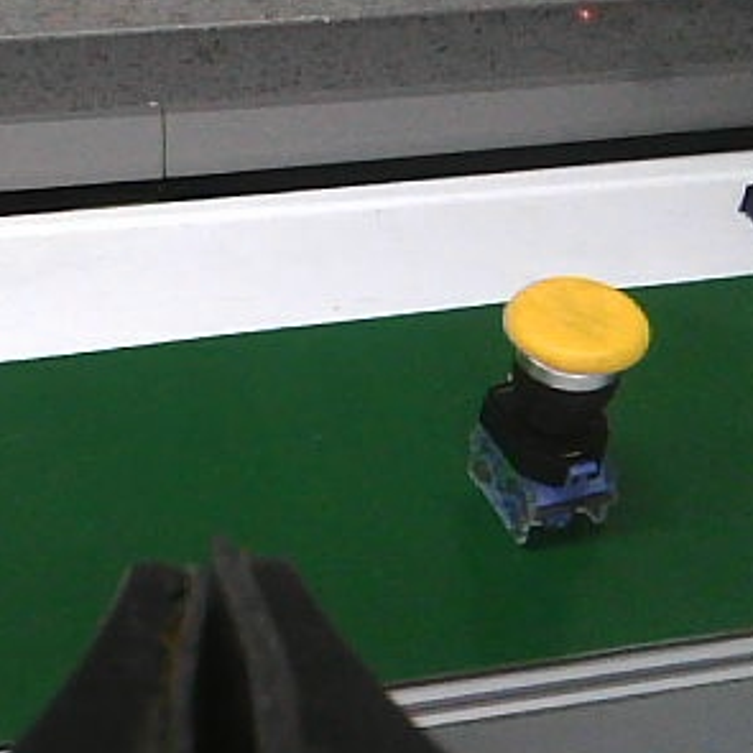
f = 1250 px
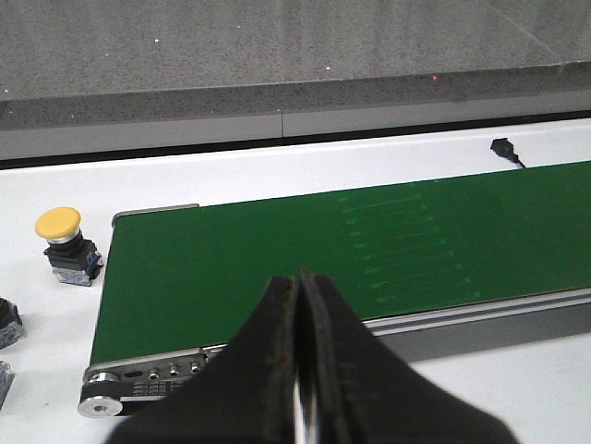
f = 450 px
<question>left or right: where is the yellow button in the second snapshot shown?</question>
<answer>left</answer>
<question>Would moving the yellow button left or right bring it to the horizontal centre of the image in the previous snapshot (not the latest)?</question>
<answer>left</answer>
